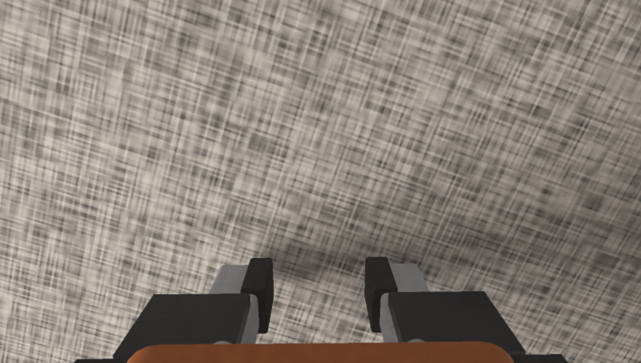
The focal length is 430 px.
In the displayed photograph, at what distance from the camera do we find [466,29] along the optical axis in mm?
115

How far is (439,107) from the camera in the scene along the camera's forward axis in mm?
121

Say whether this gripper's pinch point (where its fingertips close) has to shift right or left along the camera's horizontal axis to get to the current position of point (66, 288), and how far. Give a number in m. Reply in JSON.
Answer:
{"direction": "left", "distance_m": 0.081}

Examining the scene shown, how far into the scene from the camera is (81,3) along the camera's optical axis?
114 mm

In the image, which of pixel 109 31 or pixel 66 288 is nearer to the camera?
pixel 109 31

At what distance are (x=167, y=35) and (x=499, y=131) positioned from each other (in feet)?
0.311

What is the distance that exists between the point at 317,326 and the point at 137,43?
0.100 meters

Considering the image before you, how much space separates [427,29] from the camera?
115 millimetres

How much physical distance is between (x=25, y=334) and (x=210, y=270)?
68mm

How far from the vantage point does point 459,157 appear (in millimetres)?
125

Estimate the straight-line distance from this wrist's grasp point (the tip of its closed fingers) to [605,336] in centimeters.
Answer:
9.7

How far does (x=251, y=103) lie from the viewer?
0.121 metres

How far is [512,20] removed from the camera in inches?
4.48

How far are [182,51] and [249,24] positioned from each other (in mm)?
20

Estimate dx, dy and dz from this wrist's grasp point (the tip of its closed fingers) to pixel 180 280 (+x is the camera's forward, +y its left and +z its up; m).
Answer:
(0.009, 0.044, -0.003)

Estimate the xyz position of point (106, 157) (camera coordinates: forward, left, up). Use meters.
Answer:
(0.126, 0.062, 0.007)

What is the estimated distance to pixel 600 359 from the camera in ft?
0.474

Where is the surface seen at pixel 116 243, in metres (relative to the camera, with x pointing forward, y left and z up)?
(0.134, 0.063, -0.019)

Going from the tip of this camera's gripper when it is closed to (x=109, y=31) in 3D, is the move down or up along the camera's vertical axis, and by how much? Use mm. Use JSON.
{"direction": "up", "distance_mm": 68}

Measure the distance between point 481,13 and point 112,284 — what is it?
0.442ft

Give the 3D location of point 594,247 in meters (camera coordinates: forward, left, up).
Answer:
(0.133, -0.084, -0.020)

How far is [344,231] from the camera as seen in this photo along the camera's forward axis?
0.433 ft

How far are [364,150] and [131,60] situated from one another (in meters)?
0.069
